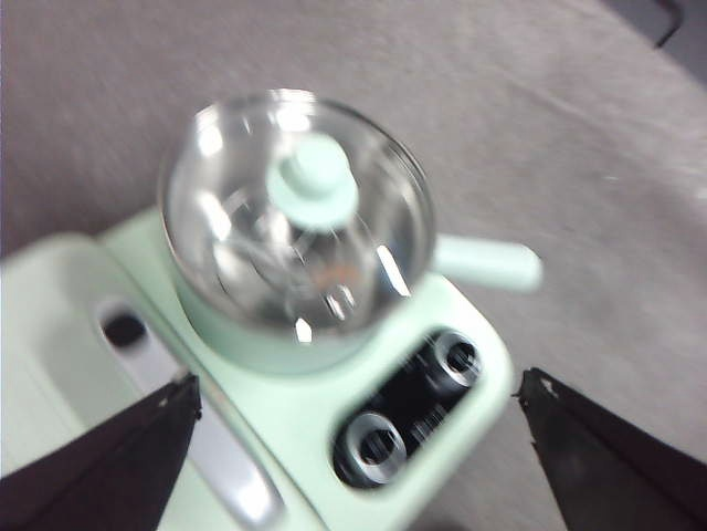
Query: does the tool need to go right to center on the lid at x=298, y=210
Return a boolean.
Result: False
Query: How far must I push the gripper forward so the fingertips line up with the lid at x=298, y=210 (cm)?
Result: 15.0
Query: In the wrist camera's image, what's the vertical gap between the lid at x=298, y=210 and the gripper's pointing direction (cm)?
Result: up 0.6
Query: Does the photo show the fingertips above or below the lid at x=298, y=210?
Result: Below
